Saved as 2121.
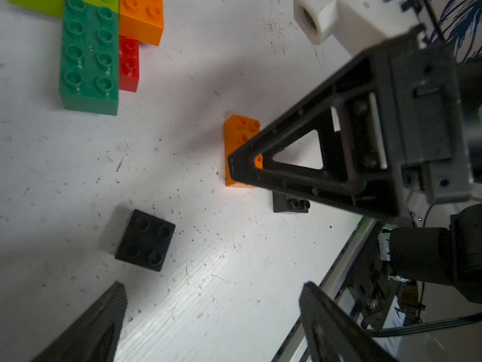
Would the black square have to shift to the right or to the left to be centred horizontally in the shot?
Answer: right
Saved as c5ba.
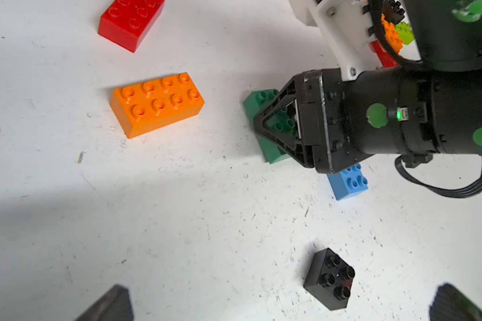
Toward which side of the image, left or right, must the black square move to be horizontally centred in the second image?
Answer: left
